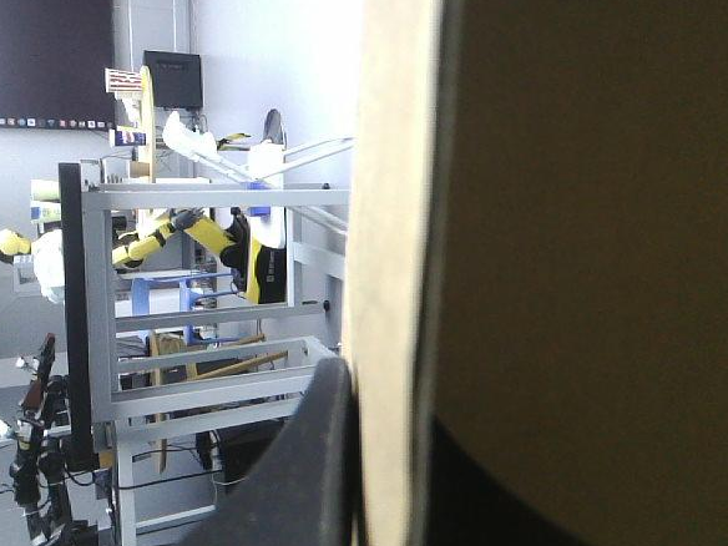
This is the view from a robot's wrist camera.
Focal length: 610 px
Input: Tell me the depth offset from the spot at column 70, row 410 to the spot at column 55, row 320.
Output: about 12 feet
Input: How far off is the spot at column 322, row 223 from whoever took this picture?
Output: about 9 feet
Input: Checking: how far is the spot at column 3, row 353 from the spot at column 71, row 62?
Output: about 8 feet
Input: what depth is the spot at column 249, row 277 at
Output: about 11 feet
Input: whether the spot at column 71, row 62 is farther from the viewer than the spot at column 136, row 421
(Y/N)
Output: Y
Input: Distance of the spot at column 3, row 353 from the lens?
Output: about 17 feet
